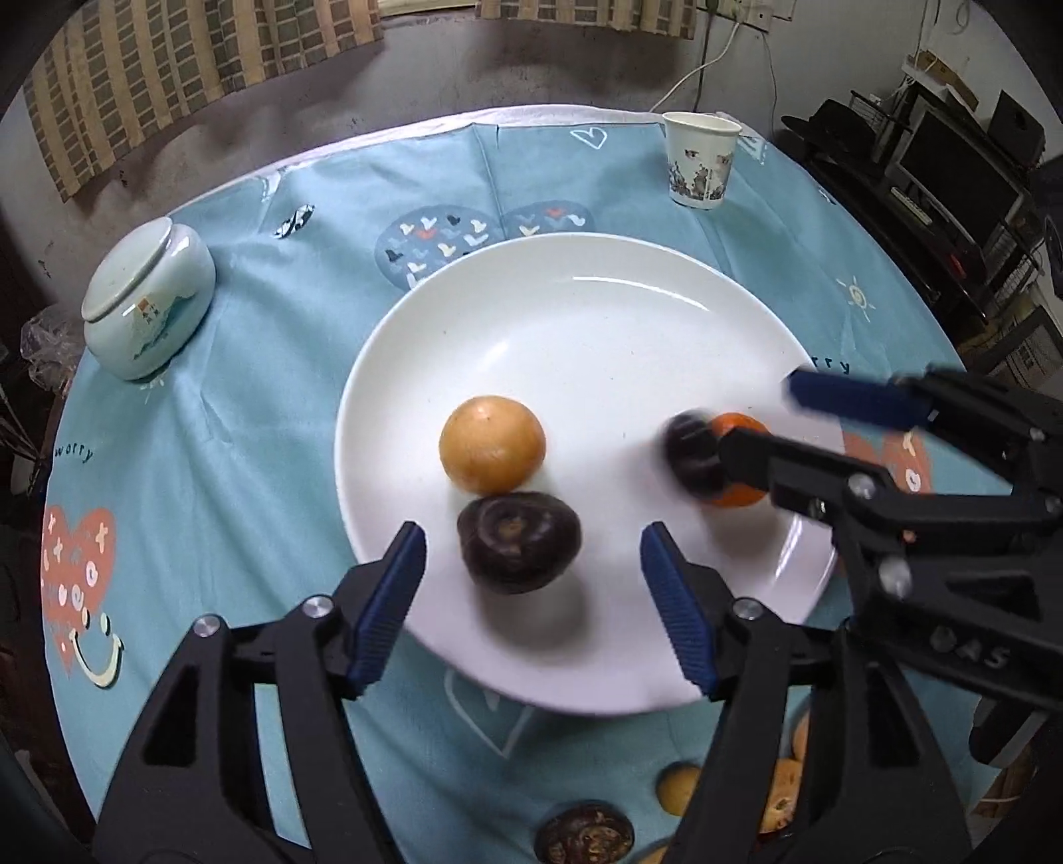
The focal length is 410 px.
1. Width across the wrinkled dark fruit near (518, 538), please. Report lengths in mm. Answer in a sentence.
Width-wise, the wrinkled dark fruit near (518, 538) comes in at 46 millimetres.
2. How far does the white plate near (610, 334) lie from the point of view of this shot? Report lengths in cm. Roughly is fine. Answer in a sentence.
From where the picture was taken, the white plate near (610, 334) is about 23 centimetres away.
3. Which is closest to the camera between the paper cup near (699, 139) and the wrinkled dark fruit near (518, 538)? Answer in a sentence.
The paper cup near (699, 139) and the wrinkled dark fruit near (518, 538) differ in depth, and the closer of them is the wrinkled dark fruit.
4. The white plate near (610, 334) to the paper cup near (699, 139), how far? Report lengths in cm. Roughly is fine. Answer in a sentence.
Taking depth into account, the white plate near (610, 334) and the paper cup near (699, 139) are 20 centimetres apart.
